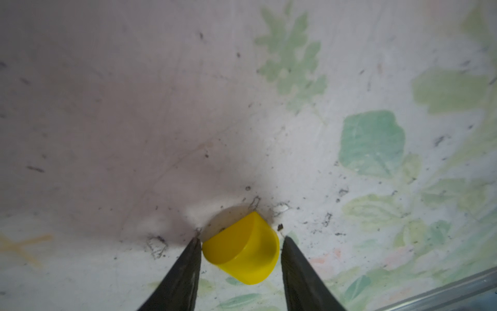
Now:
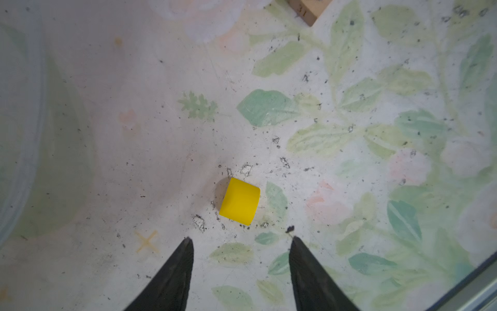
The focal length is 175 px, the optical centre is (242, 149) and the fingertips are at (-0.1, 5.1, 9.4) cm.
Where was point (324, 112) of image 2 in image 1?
[407, 190]
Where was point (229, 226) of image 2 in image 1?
[203, 260]
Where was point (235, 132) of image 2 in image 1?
[310, 154]
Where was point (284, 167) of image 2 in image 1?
[322, 223]
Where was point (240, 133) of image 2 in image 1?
[315, 159]
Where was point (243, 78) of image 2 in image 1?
[396, 78]
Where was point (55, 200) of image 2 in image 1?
out of view
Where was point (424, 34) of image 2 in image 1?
out of view
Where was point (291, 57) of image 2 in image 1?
[459, 101]
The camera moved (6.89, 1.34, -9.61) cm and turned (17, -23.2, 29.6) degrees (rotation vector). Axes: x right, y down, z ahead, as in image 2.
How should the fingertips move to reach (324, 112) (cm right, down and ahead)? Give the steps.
Match in image 1: (407, 190)
Lens distortion: small
Without the rotation = (407, 190) rotated by (-17, 23.2, -29.6) degrees = (683, 103)
Parallax in x = 683 - 324 = 359 px
Pixels from centre = 683 - 242 = 441 px
Depth = (focal length · move right - pixels from centre · move ahead) / parallax = (175 · 6.89 - 441 · (-9.61)) / 359 = (1205.75 - (-4238.01)) / 359 = 5443.76 / 359 = 15.2 cm
Right of the camera ≈ 7.2 cm
Down from the camera ≈ -3.0 cm
Offset = (right, down, depth) - fingertips = (7.2, -3.0, 15.2) - (-0.1, 5.1, 9.4) = (7.3, -8.1, 5.8) cm
If I closed now, would that point be between the fingertips? no
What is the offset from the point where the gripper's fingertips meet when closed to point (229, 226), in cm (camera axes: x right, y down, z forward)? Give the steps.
Match in image 1: (203, 260)
Lens distortion: small
Without the rotation = (203, 260) rotated by (-17, 23.2, -29.6) degrees = (373, 350)
Parallax in x = 373 - 229 = 144 px
Pixels from centre = 373 - 242 = 131 px
Depth = (focal length · move right - pixels from centre · move ahead) / parallax = (175 · 6.89 - 131 · (-9.61)) / 144 = (1205.75 - (-1258.91)) / 144 = 2464.66 / 144 = 17.1 cm
Right of the camera ≈ -1.3 cm
Down from the camera ≈ 7.0 cm
Offset = (right, down, depth) - fingertips = (-1.3, 7.0, 17.1) - (-0.1, 5.1, 9.4) = (-1.2, 1.9, 7.7) cm
If I closed now, would that point be between the fingertips? no
